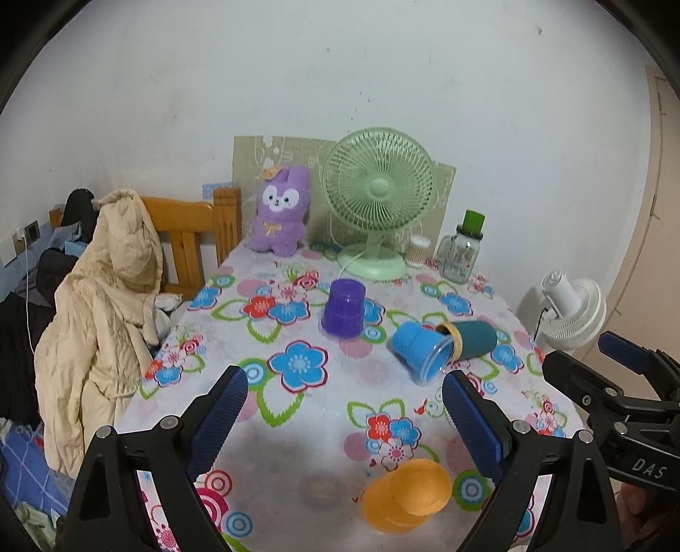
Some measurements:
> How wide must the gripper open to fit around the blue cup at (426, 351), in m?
0.063 meters
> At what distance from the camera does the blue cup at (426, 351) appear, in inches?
12.8 inches
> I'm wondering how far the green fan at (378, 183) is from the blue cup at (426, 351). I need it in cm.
29.7 centimeters
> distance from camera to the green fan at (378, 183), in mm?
431 millimeters
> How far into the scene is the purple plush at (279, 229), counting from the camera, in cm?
59.0 centimeters
